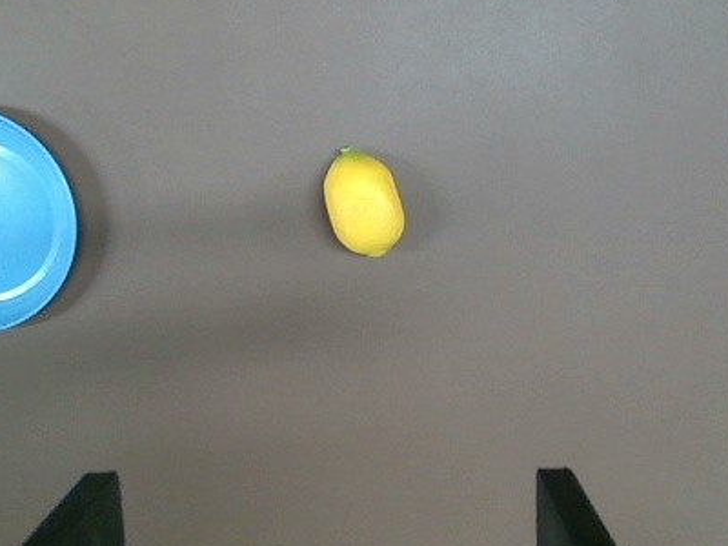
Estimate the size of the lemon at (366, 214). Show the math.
Real size ≈ 9.3 cm
Endpoints: (344, 147), (380, 254)
Apparent size = √((380 − 344)² + (254 − 147)²) = 113 px
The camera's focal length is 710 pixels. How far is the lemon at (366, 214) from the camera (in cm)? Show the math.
Distance from the camera = focal length × real size ÷ apparent size = 710 × 9.3 ÷ 113 = 58.4 cm
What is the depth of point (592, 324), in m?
0.627
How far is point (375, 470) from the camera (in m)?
0.653
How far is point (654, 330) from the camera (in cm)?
62.6
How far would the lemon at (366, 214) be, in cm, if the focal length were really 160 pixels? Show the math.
Distance from the camera = focal length × real size ÷ apparent size = 160 × 9.3 ÷ 113 = 13.2 cm
